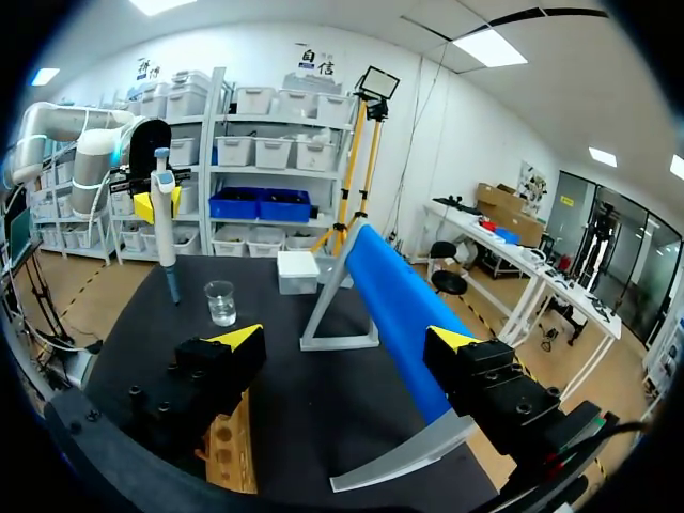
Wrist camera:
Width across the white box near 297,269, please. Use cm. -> 10.4 centimeters
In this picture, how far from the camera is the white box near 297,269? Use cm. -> 57.5 centimeters
